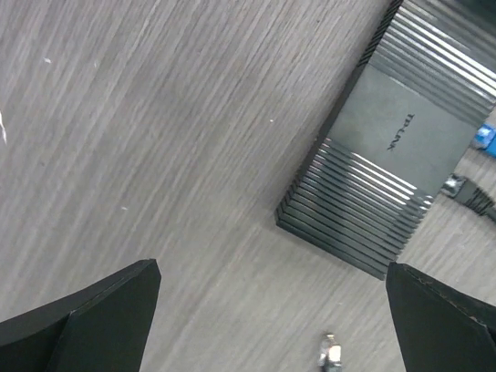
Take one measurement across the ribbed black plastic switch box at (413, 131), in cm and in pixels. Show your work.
Physical span ≈ 6.6 cm
Opposite edges: (345, 87), (458, 160)
Span in the image = √((458 − 345)² + (160 − 87)²) = 135 px
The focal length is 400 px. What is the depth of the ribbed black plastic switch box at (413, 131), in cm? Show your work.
Distance from the camera = focal length × physical span ÷ span in the image = 400 × 6.6 ÷ 135 = 19.6 cm
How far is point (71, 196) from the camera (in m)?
0.222
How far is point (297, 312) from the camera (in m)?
0.242
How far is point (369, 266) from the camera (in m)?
0.207
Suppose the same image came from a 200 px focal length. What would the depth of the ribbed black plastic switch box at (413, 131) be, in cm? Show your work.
Distance from the camera = focal length × physical span ÷ span in the image = 200 × 6.6 ÷ 135 = 9.8 cm
